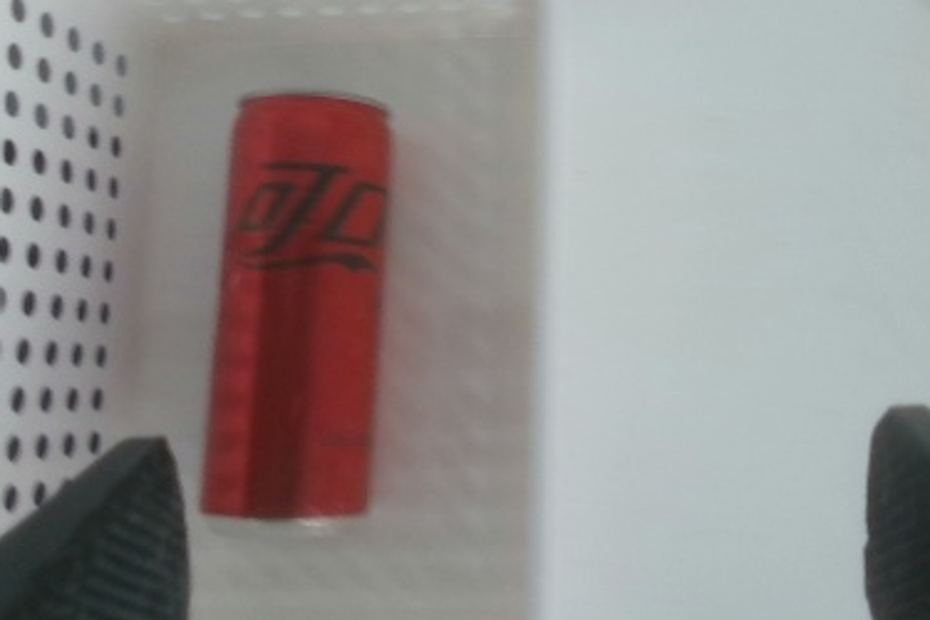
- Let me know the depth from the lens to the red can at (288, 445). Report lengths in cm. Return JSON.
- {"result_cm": 34.1}
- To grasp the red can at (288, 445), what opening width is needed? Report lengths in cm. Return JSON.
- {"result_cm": 5.0}
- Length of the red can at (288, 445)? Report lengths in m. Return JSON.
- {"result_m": 0.132}
